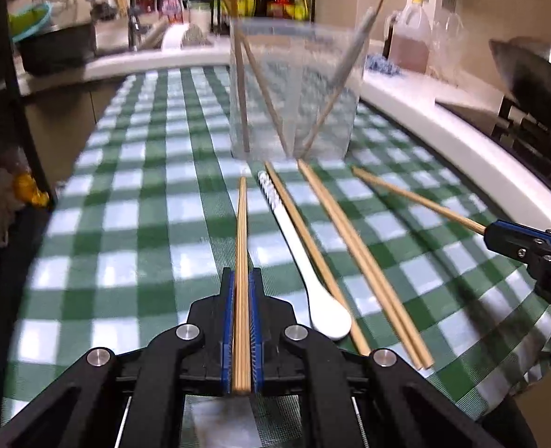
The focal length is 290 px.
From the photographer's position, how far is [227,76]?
602mm

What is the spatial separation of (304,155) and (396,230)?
13.8cm

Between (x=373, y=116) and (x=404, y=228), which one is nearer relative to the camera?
(x=404, y=228)

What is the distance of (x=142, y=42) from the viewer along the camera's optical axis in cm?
70.6

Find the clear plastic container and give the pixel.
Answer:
(296, 87)

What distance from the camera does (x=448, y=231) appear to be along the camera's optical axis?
0.849 ft

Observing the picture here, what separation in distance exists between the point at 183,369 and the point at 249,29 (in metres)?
0.262

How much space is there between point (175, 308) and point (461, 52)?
0.998 m

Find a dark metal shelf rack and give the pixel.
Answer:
[7,40]

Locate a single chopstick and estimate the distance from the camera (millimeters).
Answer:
[312, 255], 216 millimeters

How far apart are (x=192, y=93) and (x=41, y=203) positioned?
0.601 meters

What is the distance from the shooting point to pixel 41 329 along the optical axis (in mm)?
135

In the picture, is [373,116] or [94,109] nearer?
[373,116]

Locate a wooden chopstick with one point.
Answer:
[240, 237]

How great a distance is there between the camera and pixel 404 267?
22.1 cm

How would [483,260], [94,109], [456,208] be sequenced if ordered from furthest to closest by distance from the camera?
[94,109] → [456,208] → [483,260]

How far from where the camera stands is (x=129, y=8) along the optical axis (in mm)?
747

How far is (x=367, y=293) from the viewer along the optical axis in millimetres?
197

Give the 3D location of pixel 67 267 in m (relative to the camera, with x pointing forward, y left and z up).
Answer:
(0.177, 0.158, -0.037)

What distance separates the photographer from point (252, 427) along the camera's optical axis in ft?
0.407

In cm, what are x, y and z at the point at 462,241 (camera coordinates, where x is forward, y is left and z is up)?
(25.0, -19.4, -2.1)
